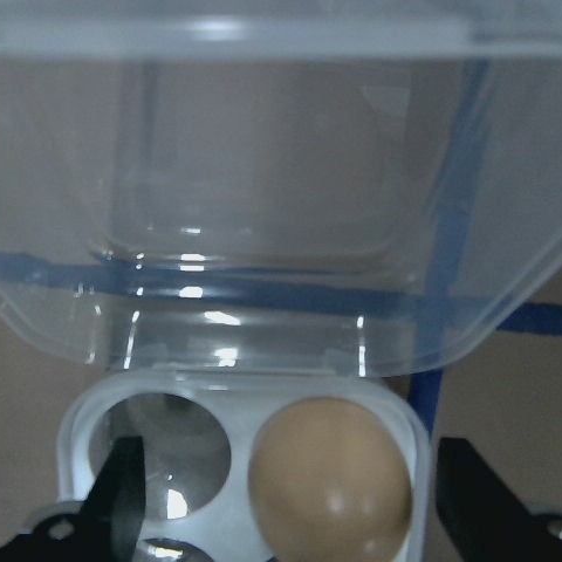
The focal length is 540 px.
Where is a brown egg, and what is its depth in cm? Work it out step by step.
Location: (329, 486)
Endpoints: (248, 480), (409, 480)
Apparent span = 409 - 248 = 161 px
Physical span ≈ 4.0 cm
Depth = focal length · physical span / apparent span = 540 · 4.0 / 161 = 13.4 cm
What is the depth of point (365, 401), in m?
0.148
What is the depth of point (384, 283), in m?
0.172
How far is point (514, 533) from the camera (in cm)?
10.3
